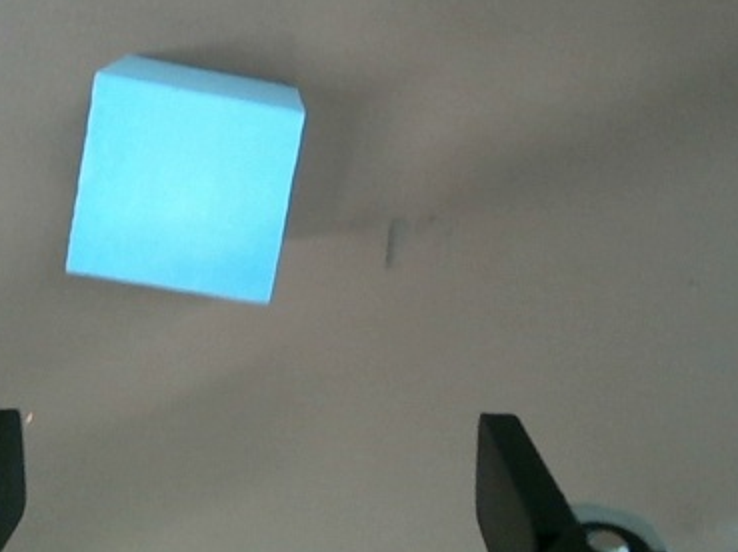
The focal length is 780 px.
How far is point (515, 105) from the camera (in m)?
0.283
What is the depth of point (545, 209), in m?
0.293
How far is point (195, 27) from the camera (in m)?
0.271
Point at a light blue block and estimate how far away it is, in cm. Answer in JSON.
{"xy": [193, 147], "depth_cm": 22.0}
